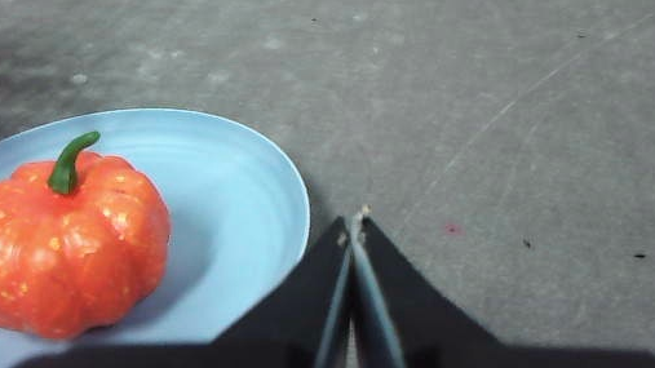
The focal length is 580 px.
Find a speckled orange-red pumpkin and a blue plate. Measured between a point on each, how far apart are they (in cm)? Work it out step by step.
Speckled orange-red pumpkin: pixel (62, 247), depth ≈ 21.9 cm
Blue plate: pixel (234, 195), depth ≈ 31.6 cm
Offset in the image plane ≈ 4.5 cm
Depth offset = 31.6 − 21.9 = 9.7 cm
Total distance = √(offset in the image plane² + depth offset²) = √(4.5² + 9.7²) = 10.7 cm
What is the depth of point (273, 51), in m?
0.464
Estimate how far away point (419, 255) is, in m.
0.286
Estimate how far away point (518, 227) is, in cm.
30.0
